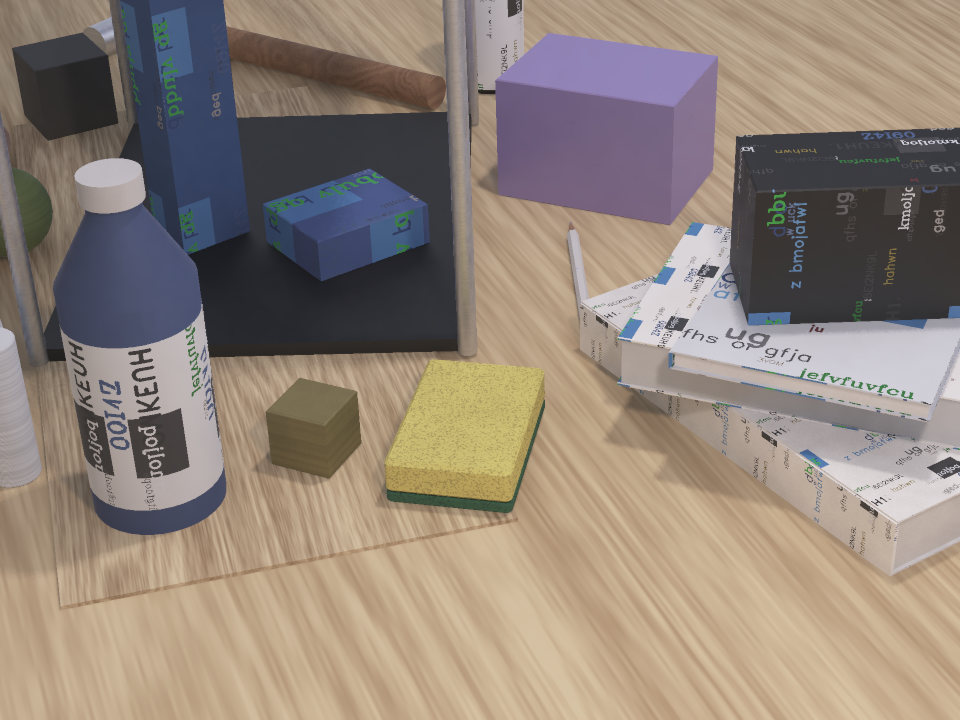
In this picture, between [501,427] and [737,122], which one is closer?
[501,427]

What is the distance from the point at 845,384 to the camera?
80.0 cm

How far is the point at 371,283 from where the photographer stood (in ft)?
3.345

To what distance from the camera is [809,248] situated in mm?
825

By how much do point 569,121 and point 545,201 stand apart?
63mm

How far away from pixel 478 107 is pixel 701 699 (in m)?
0.612

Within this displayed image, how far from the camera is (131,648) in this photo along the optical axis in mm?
763

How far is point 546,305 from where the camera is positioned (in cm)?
101.2

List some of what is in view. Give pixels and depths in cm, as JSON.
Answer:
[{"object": "bottle", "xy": [138, 360], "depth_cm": 77.7}, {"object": "cube", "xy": [65, 86], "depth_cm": 121.9}]

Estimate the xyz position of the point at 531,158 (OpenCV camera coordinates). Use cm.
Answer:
(3.4, -13.2, 111.2)

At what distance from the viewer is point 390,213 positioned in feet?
3.399

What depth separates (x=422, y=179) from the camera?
44.84 inches

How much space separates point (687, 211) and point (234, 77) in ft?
1.359

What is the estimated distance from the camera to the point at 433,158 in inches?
45.92

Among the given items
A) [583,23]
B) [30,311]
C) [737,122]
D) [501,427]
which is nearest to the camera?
[501,427]

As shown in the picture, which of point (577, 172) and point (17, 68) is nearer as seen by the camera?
point (577, 172)

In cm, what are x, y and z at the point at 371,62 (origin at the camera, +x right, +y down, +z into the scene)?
(-8.2, -22.5, 127.9)

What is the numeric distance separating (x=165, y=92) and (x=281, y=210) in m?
0.102
